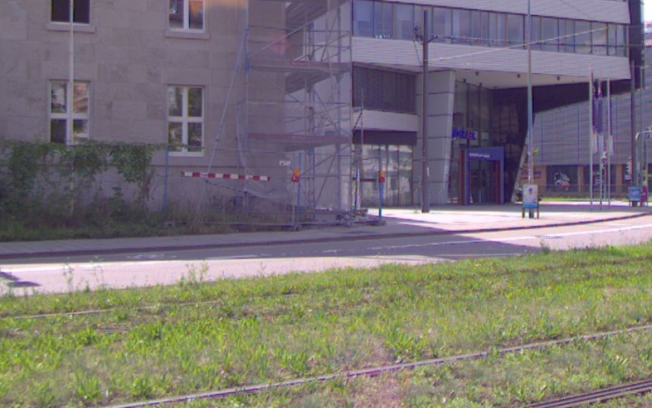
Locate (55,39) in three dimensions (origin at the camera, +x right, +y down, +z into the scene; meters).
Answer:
(-7.51, -4.38, 22.46)

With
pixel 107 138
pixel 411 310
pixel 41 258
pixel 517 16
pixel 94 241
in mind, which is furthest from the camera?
pixel 517 16

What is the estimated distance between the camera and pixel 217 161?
2392 centimetres

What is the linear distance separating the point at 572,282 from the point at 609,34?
5001 cm

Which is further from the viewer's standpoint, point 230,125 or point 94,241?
point 230,125

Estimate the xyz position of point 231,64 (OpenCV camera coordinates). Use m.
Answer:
(-2.83, -3.98, 24.04)

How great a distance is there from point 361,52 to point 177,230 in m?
30.5

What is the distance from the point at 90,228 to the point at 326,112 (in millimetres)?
7823

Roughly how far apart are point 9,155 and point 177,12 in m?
11.9

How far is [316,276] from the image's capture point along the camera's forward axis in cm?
1179

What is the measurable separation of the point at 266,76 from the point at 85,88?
17.2ft

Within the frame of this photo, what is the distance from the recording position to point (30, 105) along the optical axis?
73.1 ft

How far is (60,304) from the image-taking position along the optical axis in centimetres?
912

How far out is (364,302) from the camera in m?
9.02

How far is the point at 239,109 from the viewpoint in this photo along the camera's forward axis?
22942 millimetres

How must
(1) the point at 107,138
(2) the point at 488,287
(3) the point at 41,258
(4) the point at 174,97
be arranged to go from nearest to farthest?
(2) the point at 488,287 < (3) the point at 41,258 < (1) the point at 107,138 < (4) the point at 174,97

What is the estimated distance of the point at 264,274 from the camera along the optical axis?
38.4ft

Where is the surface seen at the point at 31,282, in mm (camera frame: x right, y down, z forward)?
(-4263, 1073, 11893)

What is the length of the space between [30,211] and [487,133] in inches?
1869

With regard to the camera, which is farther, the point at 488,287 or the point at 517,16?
the point at 517,16

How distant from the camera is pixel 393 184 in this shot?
2077 inches

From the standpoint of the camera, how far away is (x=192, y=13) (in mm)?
29522

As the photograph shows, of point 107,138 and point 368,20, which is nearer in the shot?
point 107,138
